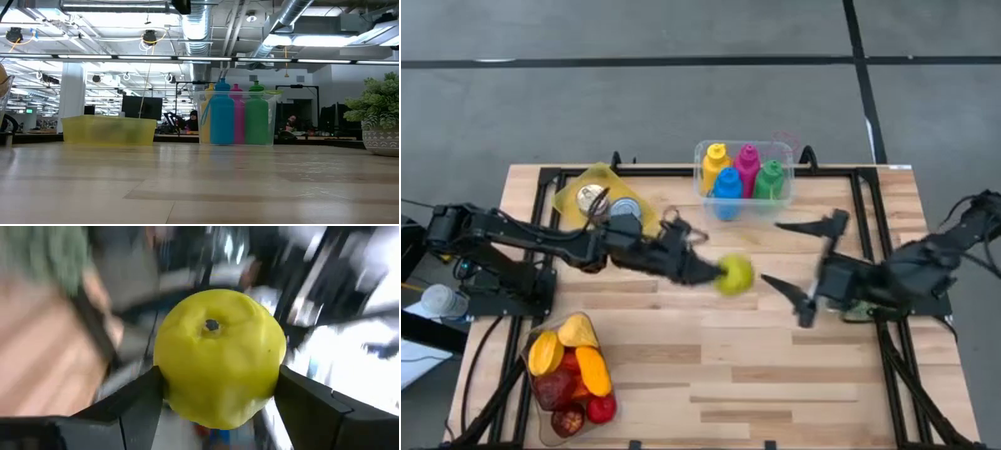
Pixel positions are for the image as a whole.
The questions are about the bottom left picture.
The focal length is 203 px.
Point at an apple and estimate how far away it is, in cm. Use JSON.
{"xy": [218, 356], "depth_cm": 8.5}
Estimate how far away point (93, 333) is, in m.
0.557
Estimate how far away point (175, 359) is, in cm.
9.2
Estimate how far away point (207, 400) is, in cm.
8.9
